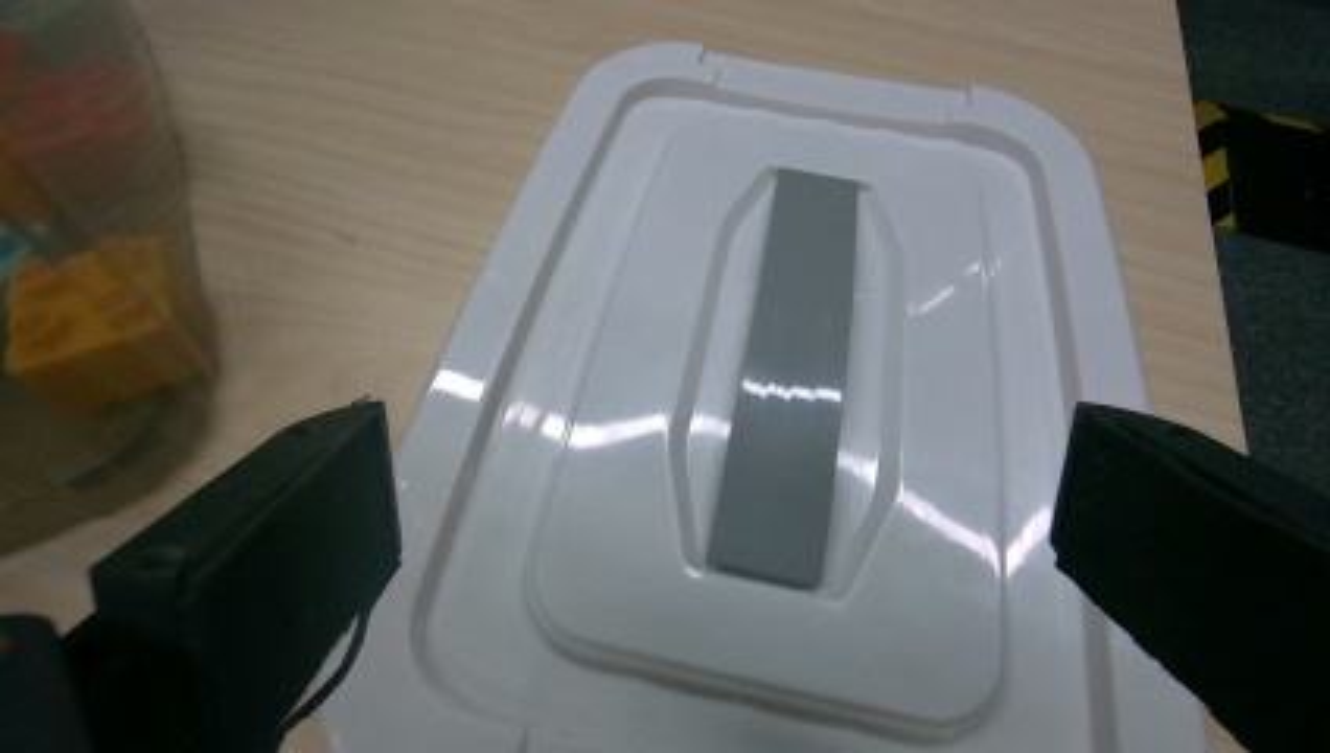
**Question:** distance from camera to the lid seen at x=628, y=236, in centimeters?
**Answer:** 19.5 centimeters.

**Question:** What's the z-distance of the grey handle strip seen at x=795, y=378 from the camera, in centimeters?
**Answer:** 16.5 centimeters.

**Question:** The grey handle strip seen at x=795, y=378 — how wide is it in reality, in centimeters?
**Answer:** 2.4 centimeters.

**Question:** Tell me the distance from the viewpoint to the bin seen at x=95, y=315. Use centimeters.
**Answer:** 15.2 centimeters.

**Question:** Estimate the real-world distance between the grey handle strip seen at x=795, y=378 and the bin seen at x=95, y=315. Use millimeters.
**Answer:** 160 millimeters.

